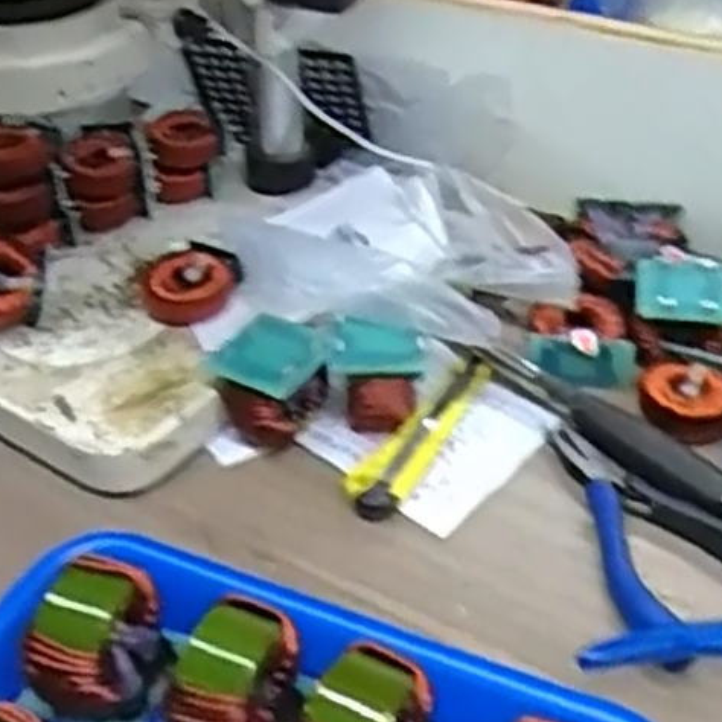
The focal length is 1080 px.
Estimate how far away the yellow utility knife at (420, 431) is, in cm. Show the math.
Edge pixels: (354, 506), (491, 373)
Physical size across the view ≈ 8.9 cm
Size in the image = sqrt((491 - 354)^2 + (506 - 373)^2) = 191 px
Depth = focal length * physical size / size in the image = 1080 * 8.9 / 191 = 50.3 cm
